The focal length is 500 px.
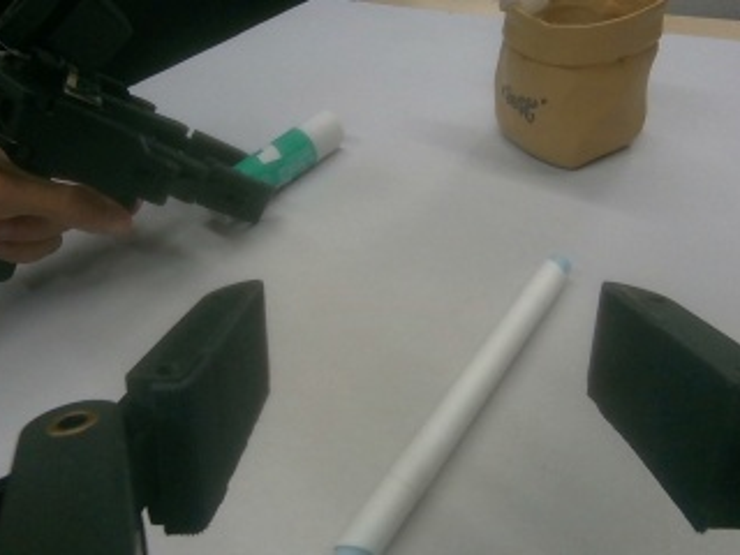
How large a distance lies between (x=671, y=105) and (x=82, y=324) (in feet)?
1.180

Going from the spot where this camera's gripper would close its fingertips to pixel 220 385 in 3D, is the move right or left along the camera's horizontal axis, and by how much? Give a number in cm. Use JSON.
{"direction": "left", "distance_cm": 3.4}

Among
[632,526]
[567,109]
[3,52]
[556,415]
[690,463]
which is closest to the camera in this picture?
[690,463]

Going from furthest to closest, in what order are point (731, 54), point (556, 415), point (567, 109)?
point (731, 54) → point (567, 109) → point (556, 415)

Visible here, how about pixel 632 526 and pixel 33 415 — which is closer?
pixel 632 526

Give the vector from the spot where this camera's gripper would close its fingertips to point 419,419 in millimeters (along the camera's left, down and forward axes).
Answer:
(-7, 44, 72)

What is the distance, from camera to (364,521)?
0.151 meters

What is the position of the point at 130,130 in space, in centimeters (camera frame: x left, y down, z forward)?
(10.6, -6.5, 22.4)

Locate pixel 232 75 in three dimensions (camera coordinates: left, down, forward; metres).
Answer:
(0.126, -0.186, 0.462)

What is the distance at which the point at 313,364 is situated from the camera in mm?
212

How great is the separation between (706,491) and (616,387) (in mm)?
23

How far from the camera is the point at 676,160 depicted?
0.265 metres

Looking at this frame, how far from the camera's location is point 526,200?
264mm

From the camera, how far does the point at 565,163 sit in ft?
0.882

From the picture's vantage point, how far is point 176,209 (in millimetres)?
316

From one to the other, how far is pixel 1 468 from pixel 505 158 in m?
0.285

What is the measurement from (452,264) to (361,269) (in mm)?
44

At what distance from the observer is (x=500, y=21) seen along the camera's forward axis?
448 mm

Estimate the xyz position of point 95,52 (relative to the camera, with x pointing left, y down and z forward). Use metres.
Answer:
(0.122, -0.100, 0.224)

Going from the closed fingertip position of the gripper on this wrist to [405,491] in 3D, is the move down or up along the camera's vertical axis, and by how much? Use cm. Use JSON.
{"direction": "down", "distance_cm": 5.9}

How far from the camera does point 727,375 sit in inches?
2.58

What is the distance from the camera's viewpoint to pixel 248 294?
0.303 feet

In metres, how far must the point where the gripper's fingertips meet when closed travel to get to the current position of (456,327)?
0.104

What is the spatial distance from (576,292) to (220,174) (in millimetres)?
182

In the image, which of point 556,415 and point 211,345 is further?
point 556,415

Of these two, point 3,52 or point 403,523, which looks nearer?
point 403,523

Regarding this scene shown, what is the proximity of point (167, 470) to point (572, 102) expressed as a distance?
0.247m
